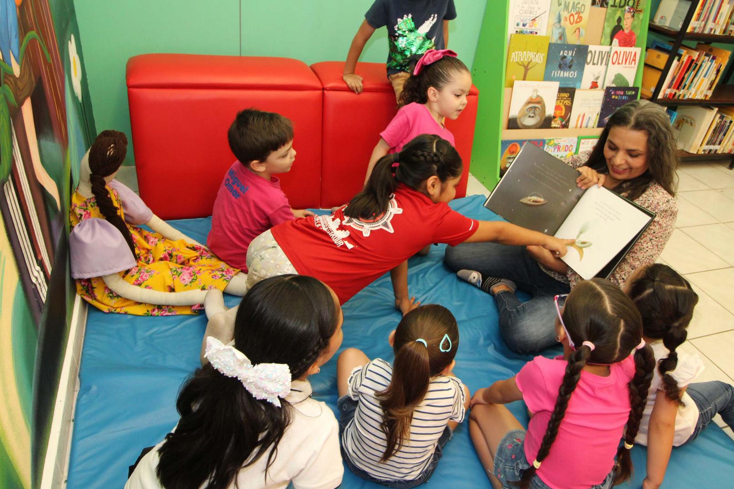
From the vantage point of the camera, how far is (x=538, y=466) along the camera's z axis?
4.13ft

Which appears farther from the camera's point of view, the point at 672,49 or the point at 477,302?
the point at 672,49

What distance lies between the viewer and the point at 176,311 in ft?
6.22

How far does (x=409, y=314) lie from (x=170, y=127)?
1522mm

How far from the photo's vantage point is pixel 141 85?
83.4 inches

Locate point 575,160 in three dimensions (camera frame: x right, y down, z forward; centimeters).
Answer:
(87, -35, 214)

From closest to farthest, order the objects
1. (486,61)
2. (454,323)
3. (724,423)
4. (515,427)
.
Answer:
(454,323)
(515,427)
(724,423)
(486,61)

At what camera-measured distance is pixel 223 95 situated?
7.31 ft

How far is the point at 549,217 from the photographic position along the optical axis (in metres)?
2.04

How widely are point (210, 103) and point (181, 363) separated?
1121 mm

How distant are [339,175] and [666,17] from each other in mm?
2472

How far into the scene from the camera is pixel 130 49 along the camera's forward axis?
246 centimetres

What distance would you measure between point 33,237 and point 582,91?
314 cm

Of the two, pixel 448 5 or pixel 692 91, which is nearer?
pixel 448 5

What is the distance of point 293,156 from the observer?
6.34ft

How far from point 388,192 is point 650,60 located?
2.79 m

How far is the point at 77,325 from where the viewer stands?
1691 millimetres

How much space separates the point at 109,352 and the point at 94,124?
1362 mm

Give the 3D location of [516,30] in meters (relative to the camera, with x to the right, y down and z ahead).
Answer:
(0.87, -1.25, 2.98)

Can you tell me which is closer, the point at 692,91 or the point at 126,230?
the point at 126,230

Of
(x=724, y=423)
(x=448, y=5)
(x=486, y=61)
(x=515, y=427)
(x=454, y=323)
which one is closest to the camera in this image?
(x=454, y=323)

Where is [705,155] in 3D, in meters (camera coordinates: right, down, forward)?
(2.51, -0.66, 3.79)

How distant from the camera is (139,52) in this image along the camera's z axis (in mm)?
2480
